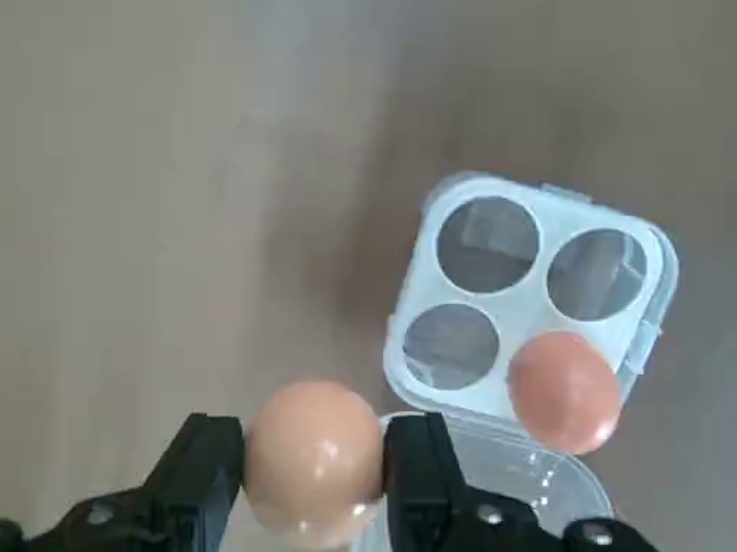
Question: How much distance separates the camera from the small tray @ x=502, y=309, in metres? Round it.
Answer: I'd say 0.23 m.

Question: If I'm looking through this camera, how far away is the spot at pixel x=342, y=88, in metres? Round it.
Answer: It's about 0.23 m away.

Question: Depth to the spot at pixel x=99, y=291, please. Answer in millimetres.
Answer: It's 261 mm away.

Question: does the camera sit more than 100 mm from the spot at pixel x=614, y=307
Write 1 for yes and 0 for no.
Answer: 1

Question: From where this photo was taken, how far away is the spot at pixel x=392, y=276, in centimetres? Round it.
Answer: 26 cm, roughly.

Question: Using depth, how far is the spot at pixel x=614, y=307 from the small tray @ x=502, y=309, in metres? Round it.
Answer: approx 0.05 m

